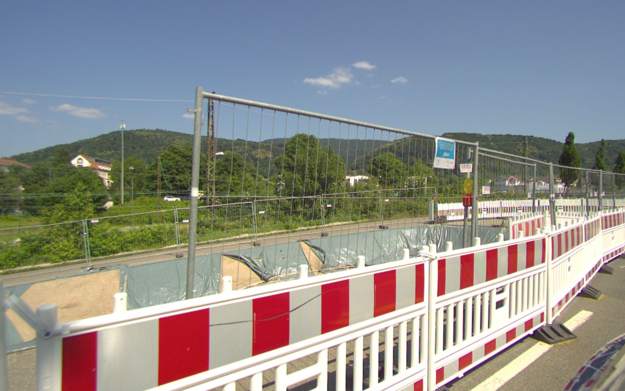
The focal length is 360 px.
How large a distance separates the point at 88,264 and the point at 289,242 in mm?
9066

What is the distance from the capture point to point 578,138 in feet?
96.9

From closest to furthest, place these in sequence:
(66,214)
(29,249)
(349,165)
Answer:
(349,165) → (29,249) → (66,214)

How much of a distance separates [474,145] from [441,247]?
565 inches

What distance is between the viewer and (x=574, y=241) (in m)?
5.06

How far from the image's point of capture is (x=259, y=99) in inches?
91.2

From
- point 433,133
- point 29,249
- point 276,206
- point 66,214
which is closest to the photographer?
point 433,133

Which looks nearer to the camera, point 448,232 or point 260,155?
point 260,155

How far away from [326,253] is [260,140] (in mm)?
13796

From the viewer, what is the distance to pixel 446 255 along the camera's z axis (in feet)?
55.6

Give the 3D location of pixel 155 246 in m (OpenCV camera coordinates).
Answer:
(-8.49, 2.65, 19.30)

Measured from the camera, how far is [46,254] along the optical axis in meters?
17.5

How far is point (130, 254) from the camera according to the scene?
17.8 m

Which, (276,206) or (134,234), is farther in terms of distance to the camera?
(276,206)

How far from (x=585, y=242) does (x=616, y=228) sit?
11.3ft

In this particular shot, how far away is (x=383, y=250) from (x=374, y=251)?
474mm

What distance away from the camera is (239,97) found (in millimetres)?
2255

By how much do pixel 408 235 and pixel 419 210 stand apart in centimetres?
699

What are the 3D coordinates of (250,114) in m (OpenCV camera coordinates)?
(-0.40, -0.50, 2.30)

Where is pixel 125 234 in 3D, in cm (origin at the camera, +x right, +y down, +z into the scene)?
(-1029, 207, 1959)

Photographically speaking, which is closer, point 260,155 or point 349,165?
point 260,155

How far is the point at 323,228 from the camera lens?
69.8ft

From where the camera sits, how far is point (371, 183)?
25608 millimetres
